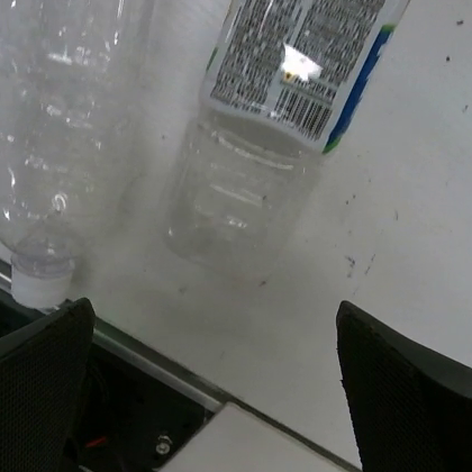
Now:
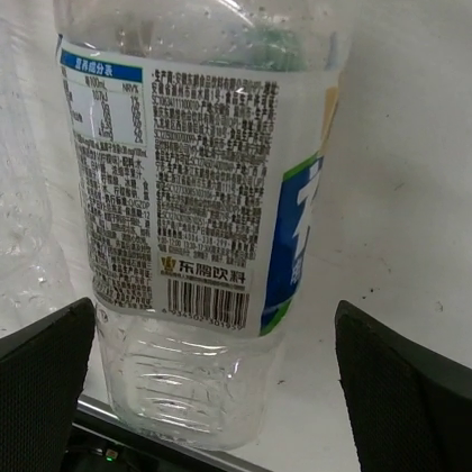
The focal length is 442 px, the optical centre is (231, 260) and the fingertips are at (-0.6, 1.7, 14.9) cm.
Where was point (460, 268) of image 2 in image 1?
[414, 184]
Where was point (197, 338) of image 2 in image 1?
[279, 147]
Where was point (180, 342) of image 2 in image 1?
[263, 150]
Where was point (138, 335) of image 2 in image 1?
[234, 141]
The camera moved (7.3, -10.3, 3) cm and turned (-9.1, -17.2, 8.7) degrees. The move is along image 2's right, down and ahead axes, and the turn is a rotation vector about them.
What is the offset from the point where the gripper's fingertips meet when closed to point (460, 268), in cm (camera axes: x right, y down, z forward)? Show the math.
Same point in image 1: (414, 184)
Lens distortion: small
Without the rotation = (414, 184) rotated by (9.1, 17.2, -8.7) degrees = (589, 39)
Disparity in y = 39 - 268 = -229 px
Pixels from centre = 39 - 260 = -221 px
Depth = (focal length × move down - pixels from centre × move ahead) / disparity = (442 × (-10.3) - (-221) × 3) / (-229) = (-4552.6 - (-663)) / (-229) = -3889.6 / (-229) = 17.0 cm
Right of the camera = (x - centre x) × depth / focal length = (460 - 231) × 17.0 / 442 = 8.8 cm
Down from the camera = (y - centre y) × depth / focal length = (268 - 260) × 17.0 / 442 = 0.3 cm
From the fingertips = (right, down, depth) - fingertips = (8.8, 0.3, 17.0) - (-0.6, 1.7, 14.9) = (9.4, -1.4, 2.1) cm
Between the fingers? no
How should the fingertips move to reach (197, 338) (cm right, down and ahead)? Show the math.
Same point in image 1: (279, 147)
Lens distortion: small
Without the rotation = (279, 147) rotated by (9.1, 17.2, -8.7) degrees = (403, 38)
Disparity in y = 38 - 338 = -300 px
Pixels from centre = 38 - 260 = -222 px
Depth = (focal length × move down - pixels from centre × move ahead) / disparity = (442 × (-10.3) - (-222) × 3) / (-300) = (-4552.6 - (-666)) / (-300) = -3886.6 / (-300) = 13.0 cm
Right of the camera = (x - centre x) × depth / focal length = (197 - 231) × 13.0 / 442 = -1.0 cm
Down from the camera = (y - centre y) × depth / focal length = (338 - 260) × 13.0 / 442 = 2.3 cm
From the fingertips = (right, down, depth) - fingertips = (-1.0, 2.3, 13.0) - (-0.6, 1.7, 14.9) = (-0.4, 0.6, -1.9) cm
Between the fingers? maybe
